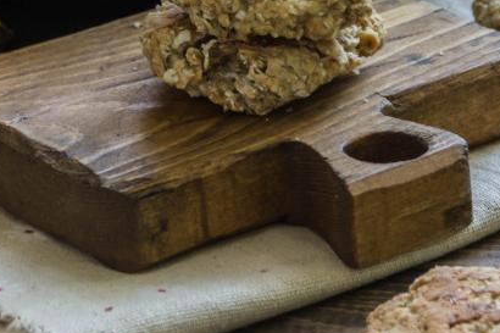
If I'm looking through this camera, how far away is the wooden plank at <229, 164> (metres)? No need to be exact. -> About 0.72 metres from the camera.
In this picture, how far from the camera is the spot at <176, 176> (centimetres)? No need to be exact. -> Looks like 71 centimetres.
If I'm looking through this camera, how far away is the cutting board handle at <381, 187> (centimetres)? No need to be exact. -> Approximately 71 centimetres.
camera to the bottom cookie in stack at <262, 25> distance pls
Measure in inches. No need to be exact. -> Close to 29 inches.
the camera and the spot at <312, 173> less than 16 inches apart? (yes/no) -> no
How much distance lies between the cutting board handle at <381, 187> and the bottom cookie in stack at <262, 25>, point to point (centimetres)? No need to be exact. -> 6 centimetres
